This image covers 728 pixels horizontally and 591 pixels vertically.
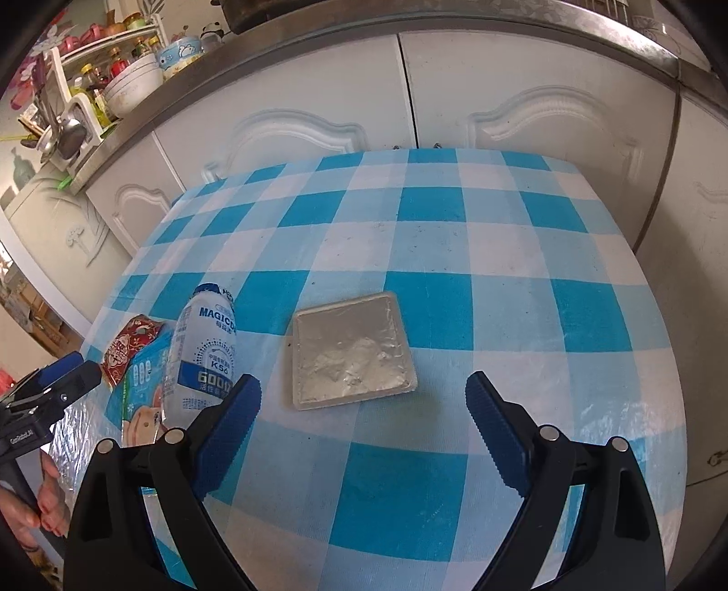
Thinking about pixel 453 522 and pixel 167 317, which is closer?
pixel 453 522

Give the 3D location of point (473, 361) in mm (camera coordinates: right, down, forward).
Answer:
(57, 32, 139)

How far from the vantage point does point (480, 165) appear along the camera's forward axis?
26.2cm

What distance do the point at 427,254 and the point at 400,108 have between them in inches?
8.49

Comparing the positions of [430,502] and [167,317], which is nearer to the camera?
[430,502]

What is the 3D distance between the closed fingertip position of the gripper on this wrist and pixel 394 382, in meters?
0.014

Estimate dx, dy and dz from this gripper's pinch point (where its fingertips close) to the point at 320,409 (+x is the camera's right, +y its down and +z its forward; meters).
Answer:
(-0.025, 0.020, 0.009)

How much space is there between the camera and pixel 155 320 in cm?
20.9

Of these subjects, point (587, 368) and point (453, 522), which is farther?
point (587, 368)

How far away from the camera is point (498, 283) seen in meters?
0.166

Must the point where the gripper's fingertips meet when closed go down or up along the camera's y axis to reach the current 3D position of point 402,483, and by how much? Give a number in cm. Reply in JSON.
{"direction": "down", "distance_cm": 4.7}

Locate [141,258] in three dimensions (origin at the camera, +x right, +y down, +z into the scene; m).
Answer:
(-0.313, -0.059, 0.296)

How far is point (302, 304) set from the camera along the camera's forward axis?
0.186m

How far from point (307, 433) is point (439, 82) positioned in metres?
0.355

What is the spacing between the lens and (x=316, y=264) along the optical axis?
8.16 inches

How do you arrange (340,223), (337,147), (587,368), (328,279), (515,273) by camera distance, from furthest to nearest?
(337,147) > (340,223) > (328,279) > (515,273) > (587,368)

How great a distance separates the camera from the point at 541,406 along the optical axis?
0.115 meters

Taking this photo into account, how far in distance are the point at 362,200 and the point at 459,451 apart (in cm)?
22.0

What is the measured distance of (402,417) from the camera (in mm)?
129

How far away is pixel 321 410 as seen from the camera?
138 millimetres

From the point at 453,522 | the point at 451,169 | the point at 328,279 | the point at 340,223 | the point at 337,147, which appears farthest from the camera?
the point at 337,147

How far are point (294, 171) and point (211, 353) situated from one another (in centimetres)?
28.0

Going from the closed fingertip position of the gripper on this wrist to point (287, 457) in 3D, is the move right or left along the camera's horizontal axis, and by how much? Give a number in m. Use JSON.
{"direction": "left", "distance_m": 0.041}

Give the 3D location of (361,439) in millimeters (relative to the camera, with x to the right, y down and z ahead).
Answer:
(-2, 68, 125)

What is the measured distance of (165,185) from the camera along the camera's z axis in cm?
40.4

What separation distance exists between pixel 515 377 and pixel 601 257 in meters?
0.134

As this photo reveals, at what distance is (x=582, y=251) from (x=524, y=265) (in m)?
0.060
